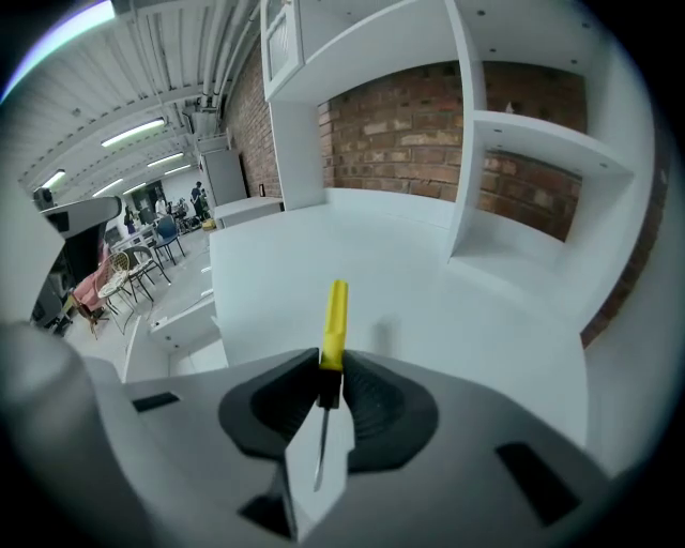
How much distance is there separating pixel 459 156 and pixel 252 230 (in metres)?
0.742

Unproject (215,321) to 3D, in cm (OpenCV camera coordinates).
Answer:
(-24.8, 10.2, 28.4)

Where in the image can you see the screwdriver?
(334, 311)

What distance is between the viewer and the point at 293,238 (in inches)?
17.29

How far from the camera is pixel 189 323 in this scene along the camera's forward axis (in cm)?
27.9

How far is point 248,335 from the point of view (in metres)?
0.185

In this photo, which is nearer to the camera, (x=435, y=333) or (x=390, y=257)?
(x=435, y=333)

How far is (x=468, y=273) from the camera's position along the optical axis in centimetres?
24.2

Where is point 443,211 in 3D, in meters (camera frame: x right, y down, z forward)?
(0.329, -0.186, 0.422)

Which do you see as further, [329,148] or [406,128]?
[329,148]

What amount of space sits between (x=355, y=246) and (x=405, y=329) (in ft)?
0.753

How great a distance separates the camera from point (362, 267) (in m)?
0.292

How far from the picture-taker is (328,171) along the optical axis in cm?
83.9

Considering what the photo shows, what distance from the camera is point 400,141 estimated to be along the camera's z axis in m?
0.480

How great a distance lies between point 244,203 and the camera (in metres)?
1.436

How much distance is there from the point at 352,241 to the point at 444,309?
10.11 inches

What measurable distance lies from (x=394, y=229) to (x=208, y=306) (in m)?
0.510

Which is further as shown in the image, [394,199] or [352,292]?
[394,199]
